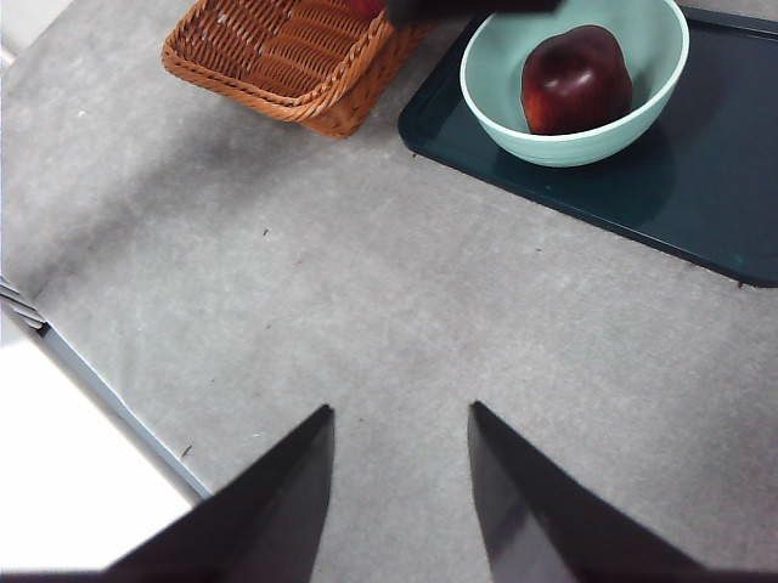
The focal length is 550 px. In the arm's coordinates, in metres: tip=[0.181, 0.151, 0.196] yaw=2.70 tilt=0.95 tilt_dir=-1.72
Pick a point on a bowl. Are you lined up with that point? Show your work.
Bowl: pixel (649, 29)
Going straight down, the gripper lands at: (531, 522)
Gap right in the picture ≈ 0.102 m
Gap up in the picture ≈ 0.247 m
Picture right, in the arm's axes = (cos(yaw), sin(yaw)) = (cos(2.70), sin(2.70)) = (-0.904, 0.427)
Picture up, in the arm's axes = (-sin(yaw), cos(yaw)) = (-0.427, -0.904)
Move = gap right × picture right + gap up × picture up = 0.102 × (-0.904, 0.427) + 0.247 × (-0.427, -0.904) = (-0.198, -0.180) m
Goal = tip + move = (0.181, 0.151) + (-0.198, -0.180) = (-0.017, -0.029) m
Distance to move = √((-0.198)² + (-0.180)²) = 0.268 m
Lined up (within 0.02 m)? 0.268 ≥ 0.02, so no
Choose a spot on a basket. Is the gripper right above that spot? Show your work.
Basket: pixel (300, 61)
Going straight down, the gripper lands at: (531, 522)
Gap right in the picture ≈ -0.146 m
Gap up in the picture ≈ 0.360 m
Picture right, in the arm's axes = (cos(yaw), sin(yaw)) = (cos(2.70), sin(2.70)) = (-0.904, 0.427)
Picture up, in the arm's axes = (-sin(yaw), cos(yaw)) = (-0.427, -0.904)
Move = gap right × picture right + gap up × picture up = -0.146 × (-0.904, 0.427) + 0.360 × (-0.427, -0.904) = (-0.022, -0.388) m
Goal = tip + move = (0.181, 0.151) + (-0.022, -0.388) = (0.159, -0.237) m
Distance to move = √((-0.022)² + (-0.388)²) = 0.389 m
Lined up (within 0.02 m)? 0.389 ≥ 0.02, so no
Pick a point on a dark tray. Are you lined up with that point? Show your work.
Dark tray: pixel (689, 191)
Going straight down, the gripper lands at: (531, 522)
Gap right in the picture ≈ 0.107 m
Gap up in the picture ≈ 0.165 m
Picture right, in the arm's axes = (cos(yaw), sin(yaw)) = (cos(2.70), sin(2.70)) = (-0.904, 0.427)
Picture up, in the arm's axes = (-sin(yaw), cos(yaw)) = (-0.427, -0.904)
Move = gap right × picture right + gap up × picture up = 0.107 × (-0.904, 0.427) + 0.165 × (-0.427, -0.904) = (-0.167, -0.103) m
Goal = tip + move = (0.181, 0.151) + (-0.167, -0.103) = (0.014, 0.048) m
Distance to move = √((-0.167)² + (-0.103)²) = 0.196 m
Lined up (within 0.02 m)? 0.196 ≥ 0.02, so no
